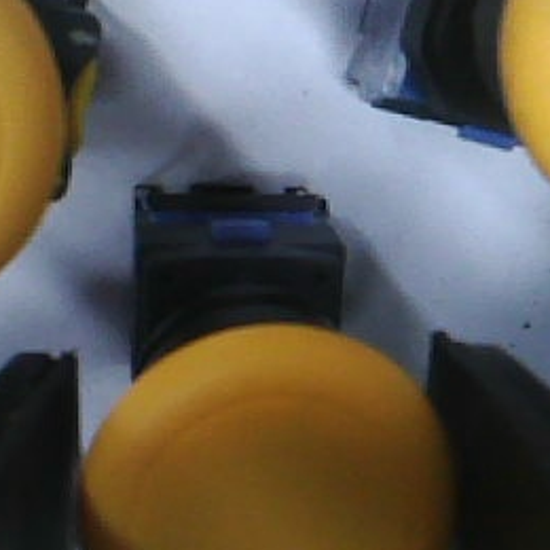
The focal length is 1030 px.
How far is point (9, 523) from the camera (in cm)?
9.1
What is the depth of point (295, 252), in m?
0.141
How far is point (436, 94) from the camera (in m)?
0.141
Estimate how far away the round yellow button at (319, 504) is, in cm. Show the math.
True size ≈ 3.8 cm
Edge pixels: (85, 504), (453, 504)
Apparent size = 453 - 85 = 368 px
Depth = focal length * true size / apparent size = 1030 * 3.8 / 368 = 10.6 cm
